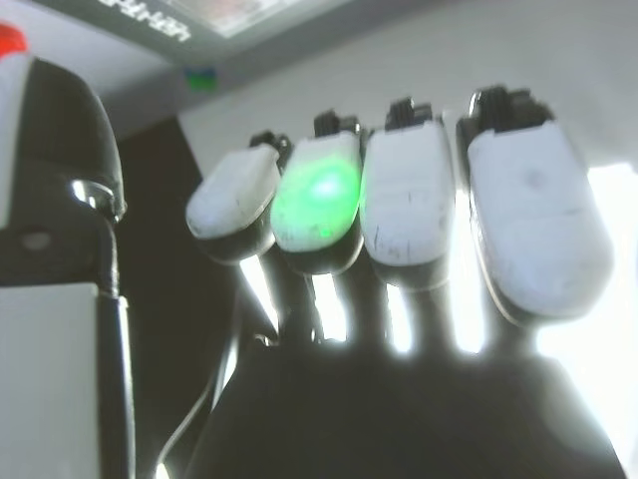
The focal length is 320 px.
The spot at (464, 76) appears at a camera distance of 346 millimetres.
Comparing how far the spot at (618, 122) and the spot at (310, 80) are from the camera, the nearer is the spot at (618, 122).
The depth at the spot at (620, 132) is 306 millimetres.
